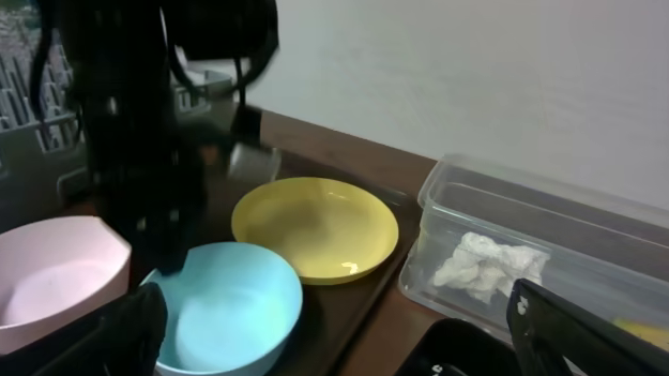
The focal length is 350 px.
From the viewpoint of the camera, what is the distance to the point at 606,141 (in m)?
0.480

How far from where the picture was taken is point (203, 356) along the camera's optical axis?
10.06 inches

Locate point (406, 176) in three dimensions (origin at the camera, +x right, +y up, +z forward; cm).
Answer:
(11.2, 1.9, 54.9)

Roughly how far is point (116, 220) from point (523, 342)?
228mm

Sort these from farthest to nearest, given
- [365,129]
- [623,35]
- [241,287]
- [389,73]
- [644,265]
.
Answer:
1. [365,129]
2. [389,73]
3. [623,35]
4. [644,265]
5. [241,287]

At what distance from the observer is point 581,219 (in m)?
0.341

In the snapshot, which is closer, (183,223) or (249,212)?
(183,223)

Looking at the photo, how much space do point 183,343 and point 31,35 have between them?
87.4cm

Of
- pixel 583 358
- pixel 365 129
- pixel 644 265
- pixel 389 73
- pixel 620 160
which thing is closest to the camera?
pixel 583 358

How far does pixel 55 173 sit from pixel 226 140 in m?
0.255

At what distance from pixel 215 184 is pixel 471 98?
1.334 ft

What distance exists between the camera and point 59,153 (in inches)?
15.06

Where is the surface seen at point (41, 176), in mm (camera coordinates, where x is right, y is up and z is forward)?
(-321, 13, 372)

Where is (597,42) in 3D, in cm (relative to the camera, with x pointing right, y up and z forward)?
(33.7, 18.6, 44.3)

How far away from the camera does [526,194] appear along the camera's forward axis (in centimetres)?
35.7

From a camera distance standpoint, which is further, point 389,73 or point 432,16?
point 389,73

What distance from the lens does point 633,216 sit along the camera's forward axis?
1.065 ft

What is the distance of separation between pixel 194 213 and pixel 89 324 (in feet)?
0.586

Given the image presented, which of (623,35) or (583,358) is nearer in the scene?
(583,358)

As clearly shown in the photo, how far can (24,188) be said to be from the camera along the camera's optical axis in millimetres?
361

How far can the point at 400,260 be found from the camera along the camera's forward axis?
1.210 feet

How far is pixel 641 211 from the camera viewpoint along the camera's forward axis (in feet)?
1.066

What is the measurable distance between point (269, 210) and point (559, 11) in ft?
1.487
